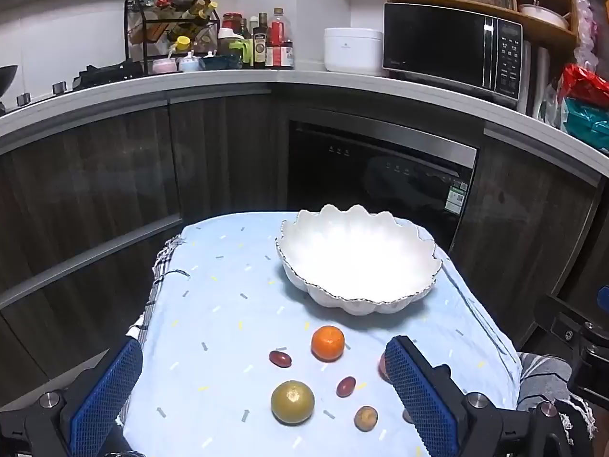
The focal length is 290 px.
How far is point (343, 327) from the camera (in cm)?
40.8
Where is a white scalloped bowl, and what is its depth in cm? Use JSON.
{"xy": [358, 258], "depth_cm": 54.1}
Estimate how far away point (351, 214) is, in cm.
57.9
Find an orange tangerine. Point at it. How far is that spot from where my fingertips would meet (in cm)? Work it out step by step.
Where the fingertips would meet: pixel (262, 330), depth ≈ 13.1 cm
Orange tangerine: pixel (328, 343), depth ≈ 35.1 cm
Ahead = object depth - fingertip depth = 35.1 - 13.1 = 22.0 cm
Right of the fingertips ≈ 8.2 cm
Down from the fingertips ≈ 7.7 cm
Total distance = sqrt(ahead^2 + right^2 + down^2) = sqrt(22.0^2 + 8.2^2 + 7.7^2) = 24.7 cm
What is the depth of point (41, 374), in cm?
64.4
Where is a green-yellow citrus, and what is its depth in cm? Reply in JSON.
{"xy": [292, 402], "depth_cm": 27.3}
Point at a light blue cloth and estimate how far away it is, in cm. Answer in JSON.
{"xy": [229, 311], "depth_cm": 43.6}
